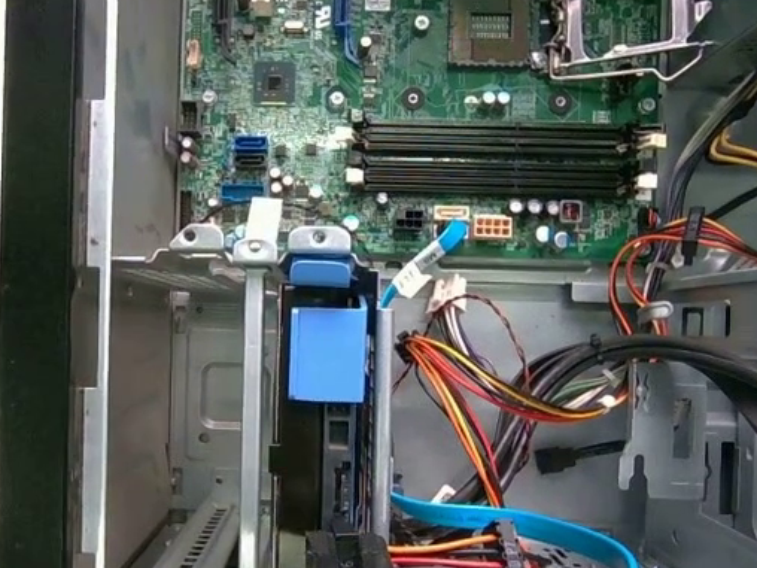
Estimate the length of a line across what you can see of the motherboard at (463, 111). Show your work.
Actual span: about 24.3 cm
Opposite edges: (182, 109), (659, 113)
Span in pixels = sqrt((659 - 182)^2 + (113 - 109)^2) = 477 px
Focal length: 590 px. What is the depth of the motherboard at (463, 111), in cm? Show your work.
Depth = focal length * actual span / span in pixels = 590 * 24.3 / 477 = 30.1 cm
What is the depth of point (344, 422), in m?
0.17
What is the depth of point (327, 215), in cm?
30.2
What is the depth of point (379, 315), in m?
0.17
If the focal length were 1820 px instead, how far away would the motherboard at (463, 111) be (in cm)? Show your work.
Depth = focal length * actual span / span in pixels = 1820 * 24.3 / 477 = 92.7 cm
